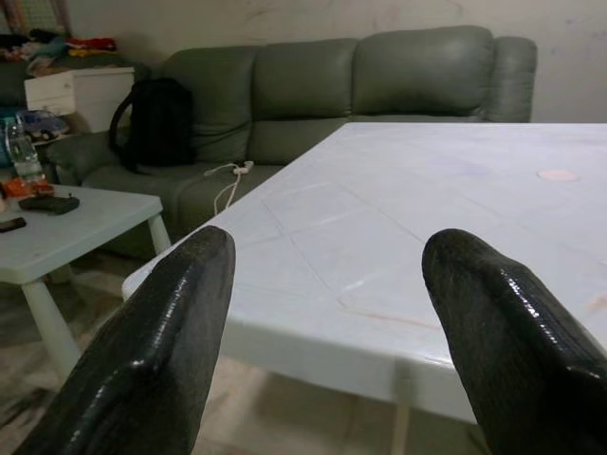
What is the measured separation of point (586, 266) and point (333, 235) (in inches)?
8.11

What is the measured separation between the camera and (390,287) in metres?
0.288

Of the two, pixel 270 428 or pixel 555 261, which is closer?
pixel 555 261

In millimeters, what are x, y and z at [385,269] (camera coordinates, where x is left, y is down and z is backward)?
(-66, 37, -312)

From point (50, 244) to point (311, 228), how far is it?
0.909m

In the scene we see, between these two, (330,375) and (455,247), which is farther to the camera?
(330,375)

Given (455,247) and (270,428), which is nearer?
(455,247)

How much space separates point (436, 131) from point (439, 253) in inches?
30.93

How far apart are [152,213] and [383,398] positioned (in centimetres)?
115.1

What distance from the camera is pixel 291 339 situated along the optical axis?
0.791 feet

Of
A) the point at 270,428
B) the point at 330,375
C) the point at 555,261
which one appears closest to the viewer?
the point at 330,375

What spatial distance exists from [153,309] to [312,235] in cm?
31.6

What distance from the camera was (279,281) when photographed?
0.303 m

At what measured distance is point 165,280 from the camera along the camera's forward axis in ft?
0.229

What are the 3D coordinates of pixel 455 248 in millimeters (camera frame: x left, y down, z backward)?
(-35, 6, -89)

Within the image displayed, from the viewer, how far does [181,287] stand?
0.068 metres

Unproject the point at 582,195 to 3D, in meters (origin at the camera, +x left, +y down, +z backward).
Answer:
(-0.317, -0.031, -0.439)

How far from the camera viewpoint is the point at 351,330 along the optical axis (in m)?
0.245

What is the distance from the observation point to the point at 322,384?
0.759 feet

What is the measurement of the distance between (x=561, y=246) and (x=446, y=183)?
18.6 centimetres

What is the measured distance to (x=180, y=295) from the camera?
0.066m

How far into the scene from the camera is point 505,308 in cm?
6.6

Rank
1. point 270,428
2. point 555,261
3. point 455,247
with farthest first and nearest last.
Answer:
point 270,428 > point 555,261 > point 455,247
